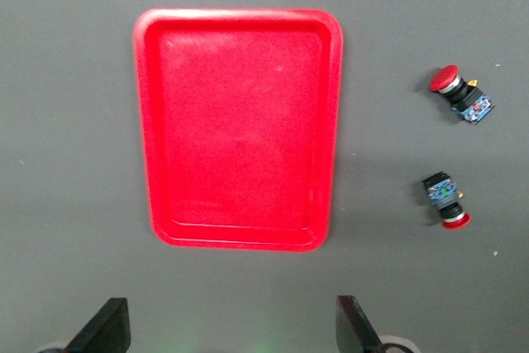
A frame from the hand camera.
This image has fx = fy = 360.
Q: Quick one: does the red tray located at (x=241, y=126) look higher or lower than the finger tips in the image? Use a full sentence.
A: In the image, the red tray located at (x=241, y=126) appears higher than the finger tips.
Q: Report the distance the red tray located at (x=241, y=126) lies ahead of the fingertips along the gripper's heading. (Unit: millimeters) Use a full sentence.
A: Depth-wise, along the approach, the red tray located at (x=241, y=126) lies in front of the fingers by 352 millimeters.
